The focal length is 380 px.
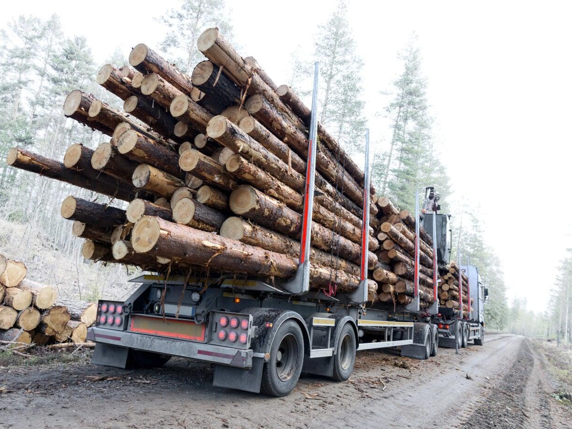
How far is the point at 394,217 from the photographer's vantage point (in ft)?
31.5

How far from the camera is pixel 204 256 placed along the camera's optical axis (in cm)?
379

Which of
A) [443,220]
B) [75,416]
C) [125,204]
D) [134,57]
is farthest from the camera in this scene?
[125,204]

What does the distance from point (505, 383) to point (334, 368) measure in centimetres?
475

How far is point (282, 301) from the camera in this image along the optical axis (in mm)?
5555

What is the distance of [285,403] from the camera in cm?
441

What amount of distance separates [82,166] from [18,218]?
25.1m

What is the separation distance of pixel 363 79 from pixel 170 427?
2334cm

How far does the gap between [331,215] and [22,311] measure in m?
5.52

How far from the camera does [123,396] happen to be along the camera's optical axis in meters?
4.06

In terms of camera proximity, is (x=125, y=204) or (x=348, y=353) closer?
(x=348, y=353)

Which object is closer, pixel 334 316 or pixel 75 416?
pixel 75 416

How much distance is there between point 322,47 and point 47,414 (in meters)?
23.4

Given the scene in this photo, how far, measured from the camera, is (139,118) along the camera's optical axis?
4.85 m

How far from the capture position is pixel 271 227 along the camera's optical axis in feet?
16.5

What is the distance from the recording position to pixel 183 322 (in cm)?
457

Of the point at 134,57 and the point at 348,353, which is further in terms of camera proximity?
the point at 348,353

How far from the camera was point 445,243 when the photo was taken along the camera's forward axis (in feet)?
45.3

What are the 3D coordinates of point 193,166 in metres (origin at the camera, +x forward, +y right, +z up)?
(4.17, -1.02, 0.53)

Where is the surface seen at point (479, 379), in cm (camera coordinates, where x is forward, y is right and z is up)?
(816, 419, -356)

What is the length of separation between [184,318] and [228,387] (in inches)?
39.1

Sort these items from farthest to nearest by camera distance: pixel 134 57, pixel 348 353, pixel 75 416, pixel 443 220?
pixel 443 220 > pixel 348 353 > pixel 134 57 > pixel 75 416

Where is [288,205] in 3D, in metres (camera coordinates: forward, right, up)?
(5.40, 0.04, 0.12)
